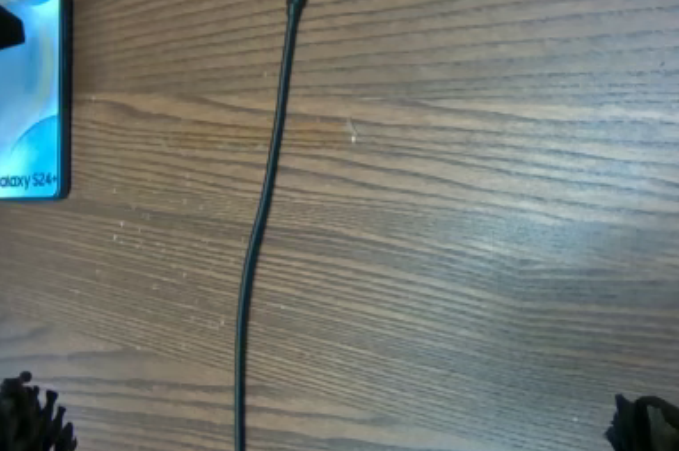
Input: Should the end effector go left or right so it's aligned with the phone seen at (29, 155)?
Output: left
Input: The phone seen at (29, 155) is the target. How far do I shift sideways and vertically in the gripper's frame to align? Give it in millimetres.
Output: left by 222 millimetres, down by 58 millimetres
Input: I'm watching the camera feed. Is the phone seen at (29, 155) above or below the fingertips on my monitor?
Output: above
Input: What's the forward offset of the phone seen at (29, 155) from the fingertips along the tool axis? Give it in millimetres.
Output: approximately 305 millimetres
